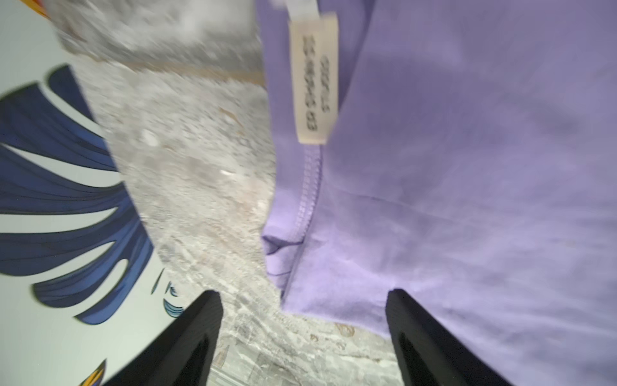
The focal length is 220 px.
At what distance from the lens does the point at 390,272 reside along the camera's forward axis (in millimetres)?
98

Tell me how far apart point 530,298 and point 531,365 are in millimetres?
45

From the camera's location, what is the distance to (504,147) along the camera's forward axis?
0.209 ft

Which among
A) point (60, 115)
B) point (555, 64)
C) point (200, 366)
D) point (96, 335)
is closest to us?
point (555, 64)

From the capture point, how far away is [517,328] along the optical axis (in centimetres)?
9.2

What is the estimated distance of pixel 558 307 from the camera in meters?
0.082

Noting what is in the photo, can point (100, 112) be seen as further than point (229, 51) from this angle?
Yes

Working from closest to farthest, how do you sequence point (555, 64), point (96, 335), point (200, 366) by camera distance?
point (555, 64) < point (200, 366) < point (96, 335)

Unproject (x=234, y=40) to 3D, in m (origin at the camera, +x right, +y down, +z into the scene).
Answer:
(-0.027, -0.052, 0.086)

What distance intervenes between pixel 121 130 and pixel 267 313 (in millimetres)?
160

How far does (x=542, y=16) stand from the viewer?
2.13 inches

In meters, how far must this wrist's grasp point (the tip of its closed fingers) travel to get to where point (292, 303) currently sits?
0.053

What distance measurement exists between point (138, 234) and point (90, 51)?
0.183 m

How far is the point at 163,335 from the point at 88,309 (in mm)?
226

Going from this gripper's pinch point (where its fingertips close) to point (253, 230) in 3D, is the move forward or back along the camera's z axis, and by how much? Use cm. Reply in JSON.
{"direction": "forward", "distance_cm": 3.8}

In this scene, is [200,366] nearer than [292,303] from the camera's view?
Yes

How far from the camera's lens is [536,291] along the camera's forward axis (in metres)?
0.081

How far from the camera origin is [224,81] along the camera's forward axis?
9.5 centimetres

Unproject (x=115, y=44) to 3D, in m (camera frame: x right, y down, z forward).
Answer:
(-0.094, -0.064, 0.108)

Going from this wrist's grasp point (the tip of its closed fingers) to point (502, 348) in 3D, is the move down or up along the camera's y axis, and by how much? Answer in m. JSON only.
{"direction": "down", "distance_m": 0.022}

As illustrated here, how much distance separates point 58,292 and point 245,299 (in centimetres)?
15.8

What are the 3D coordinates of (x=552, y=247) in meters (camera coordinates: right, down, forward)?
(0.083, 0.021, 0.072)

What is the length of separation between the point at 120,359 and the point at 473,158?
35.8 cm

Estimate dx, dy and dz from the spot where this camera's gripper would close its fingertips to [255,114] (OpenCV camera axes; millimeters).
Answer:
(-22, -79, 2)

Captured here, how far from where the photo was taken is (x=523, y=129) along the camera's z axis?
0.200ft

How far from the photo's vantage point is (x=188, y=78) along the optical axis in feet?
0.333
